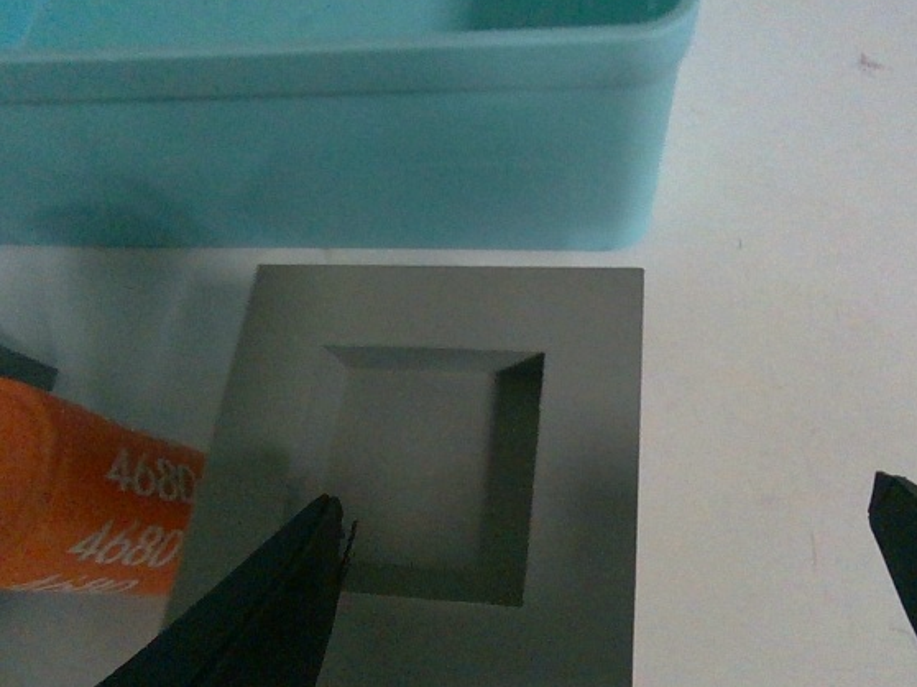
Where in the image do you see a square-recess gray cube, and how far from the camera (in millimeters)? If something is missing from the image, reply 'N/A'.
(x=431, y=447), 142 mm

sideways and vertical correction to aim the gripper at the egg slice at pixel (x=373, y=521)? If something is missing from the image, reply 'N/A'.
N/A

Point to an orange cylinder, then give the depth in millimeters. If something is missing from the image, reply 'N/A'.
(x=91, y=503), 148 mm

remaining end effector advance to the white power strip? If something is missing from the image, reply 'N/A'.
N/A

